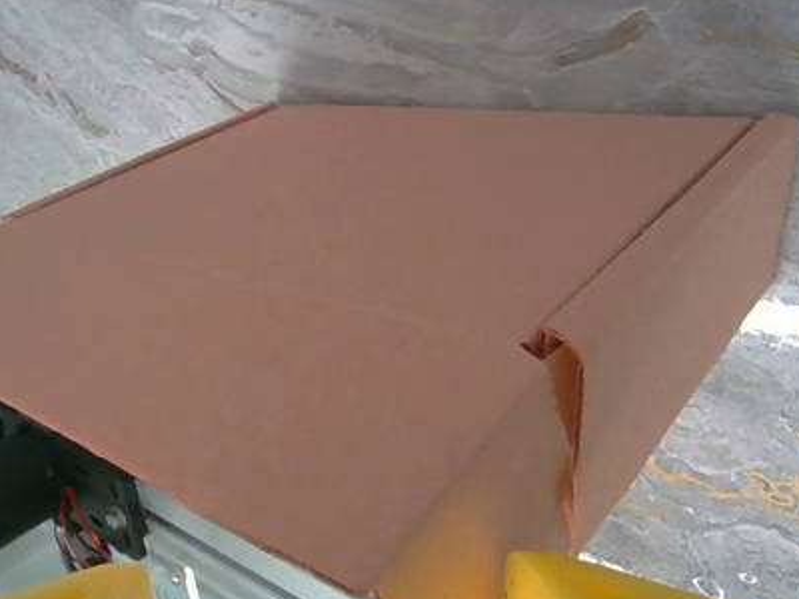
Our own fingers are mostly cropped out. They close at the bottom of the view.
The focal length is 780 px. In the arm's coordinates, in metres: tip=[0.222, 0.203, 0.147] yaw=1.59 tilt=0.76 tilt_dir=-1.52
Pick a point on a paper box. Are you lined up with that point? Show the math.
Paper box: pixel (398, 338)
Going straight down, the gripper lands at: (720, 252)
Gap right in the picture ≈ -0.013 m
Gap up in the picture ≈ 0.018 m (as if seen from straight overhead; perspective puts the point's pixel below the landing spot)
Picture right, in the arm's axes = (cos(yaw), sin(yaw)) = (cos(1.59), sin(1.59)) = (-0.019, 1.000)
Picture up, in the arm's axes = (-sin(yaw), cos(yaw)) = (-1.000, -0.019)
Move = gap right * picture right + gap up * picture up = -0.013 * (-0.019, 1.000) + 0.018 * (-1.000, -0.019) = (-0.018, -0.013) m
Target = tip + move = (0.222, 0.203) + (-0.018, -0.013) = (0.204, 0.190) m
Distance to move = sqrt((-0.018)^2 + (-0.013)^2) = 0.022 m
Lined up (within 0.02 m)? 0.022 >= 0.02, so no
